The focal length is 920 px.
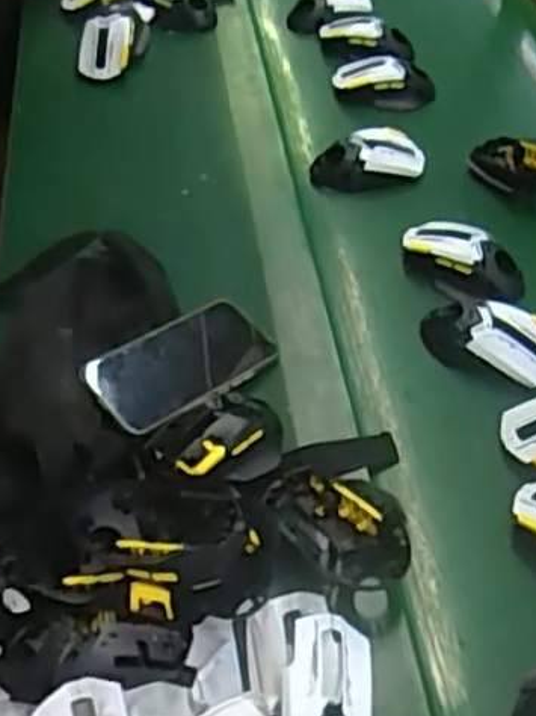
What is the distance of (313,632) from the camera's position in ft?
1.997

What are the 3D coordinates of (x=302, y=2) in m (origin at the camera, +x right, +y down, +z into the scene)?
(0.044, -0.451, 1.131)

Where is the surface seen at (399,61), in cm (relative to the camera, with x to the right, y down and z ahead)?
(15.2, -34.2, 103.4)

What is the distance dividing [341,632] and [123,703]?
14.4cm

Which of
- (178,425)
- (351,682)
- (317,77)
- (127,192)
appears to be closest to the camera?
(351,682)

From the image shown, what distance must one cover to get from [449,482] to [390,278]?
0.222 m

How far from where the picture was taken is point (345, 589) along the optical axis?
2.157ft

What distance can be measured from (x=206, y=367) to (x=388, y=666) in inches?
10.29

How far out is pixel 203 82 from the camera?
1025 mm

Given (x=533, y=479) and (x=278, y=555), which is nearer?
(x=278, y=555)

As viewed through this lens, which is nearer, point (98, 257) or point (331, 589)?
point (331, 589)

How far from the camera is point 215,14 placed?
110.9 centimetres

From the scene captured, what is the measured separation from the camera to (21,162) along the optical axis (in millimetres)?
1018

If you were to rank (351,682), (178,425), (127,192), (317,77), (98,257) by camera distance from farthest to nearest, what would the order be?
(317,77) → (127,192) → (98,257) → (178,425) → (351,682)

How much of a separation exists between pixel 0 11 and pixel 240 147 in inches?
24.23

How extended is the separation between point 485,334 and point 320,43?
0.512 m

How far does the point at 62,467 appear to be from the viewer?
0.660m

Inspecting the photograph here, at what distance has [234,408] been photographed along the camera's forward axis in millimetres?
716

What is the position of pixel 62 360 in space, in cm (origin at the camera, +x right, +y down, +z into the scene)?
(-15.9, 0.1, 72.8)

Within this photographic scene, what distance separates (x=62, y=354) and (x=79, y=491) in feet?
0.380

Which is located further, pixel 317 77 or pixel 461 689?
pixel 317 77

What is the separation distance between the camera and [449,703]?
623mm

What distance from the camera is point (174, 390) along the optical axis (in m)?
0.735
